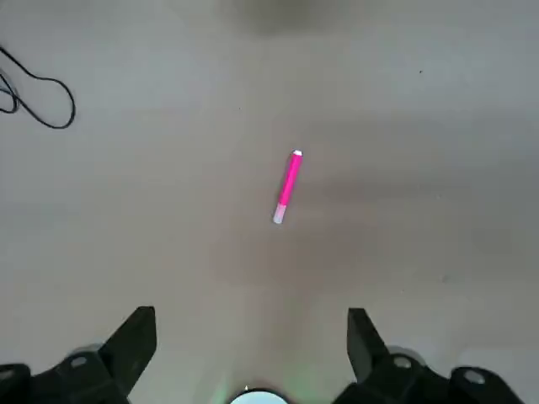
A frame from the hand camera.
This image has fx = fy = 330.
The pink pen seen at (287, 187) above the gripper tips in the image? yes
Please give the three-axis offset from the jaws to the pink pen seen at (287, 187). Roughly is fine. right by 3 cm, then up by 3 cm, then forward by 41 cm
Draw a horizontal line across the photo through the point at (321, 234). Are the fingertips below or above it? below
